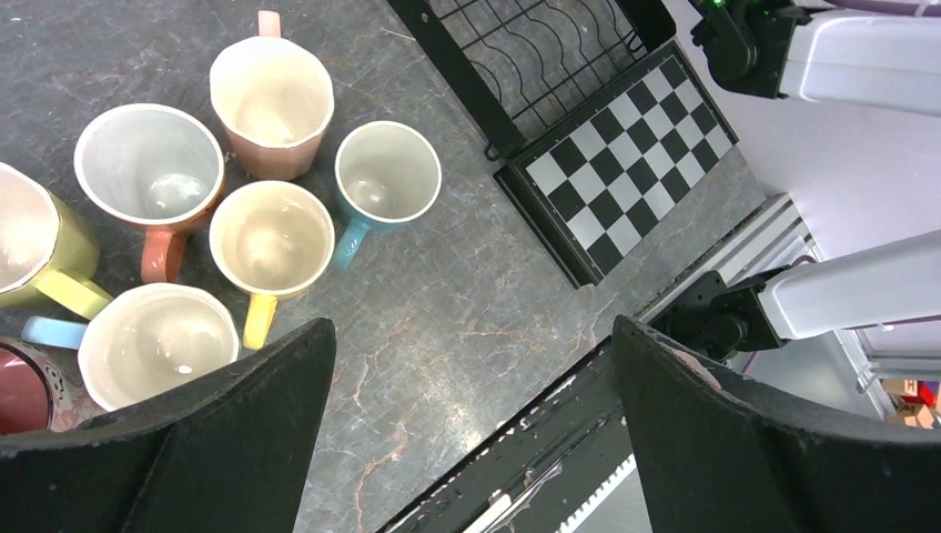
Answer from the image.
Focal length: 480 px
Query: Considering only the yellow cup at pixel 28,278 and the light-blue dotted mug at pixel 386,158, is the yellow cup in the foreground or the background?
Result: The foreground.
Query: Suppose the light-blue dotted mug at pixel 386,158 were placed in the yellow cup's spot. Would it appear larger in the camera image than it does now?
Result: Yes.
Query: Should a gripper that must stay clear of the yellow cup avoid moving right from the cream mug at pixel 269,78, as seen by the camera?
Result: No.
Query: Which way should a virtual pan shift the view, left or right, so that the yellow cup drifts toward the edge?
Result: Right.
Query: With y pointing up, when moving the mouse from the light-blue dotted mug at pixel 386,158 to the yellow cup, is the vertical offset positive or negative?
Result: Negative.
